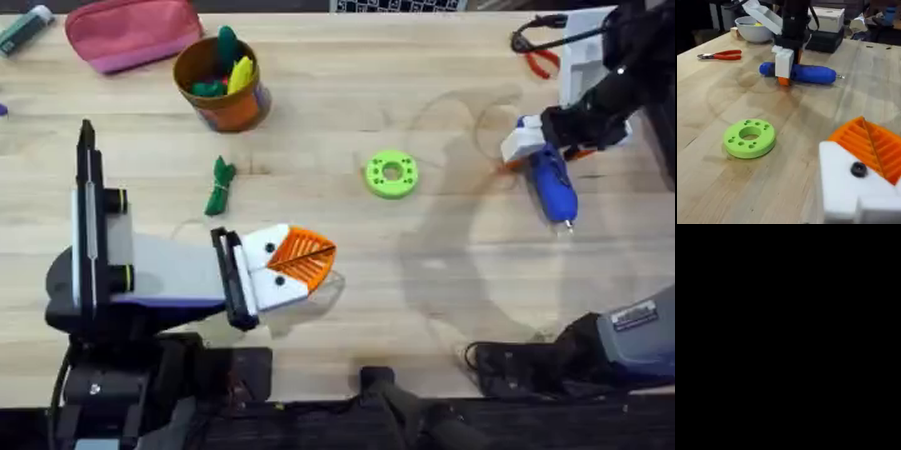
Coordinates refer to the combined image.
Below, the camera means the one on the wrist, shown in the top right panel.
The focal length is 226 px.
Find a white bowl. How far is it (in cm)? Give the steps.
Pixel: (753, 28)
Edge pixels: (735, 19), (766, 41)
Span in pixels = √((766 − 735)² + (41 − 19)²) = 38 px
True span ≈ 14.1 cm
Depth = focal length × true span / span in pixels = 226 × 14.1 / 38 = 83.9 cm
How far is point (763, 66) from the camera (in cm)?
61.1
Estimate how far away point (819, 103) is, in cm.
52.7
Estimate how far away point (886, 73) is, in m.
0.68
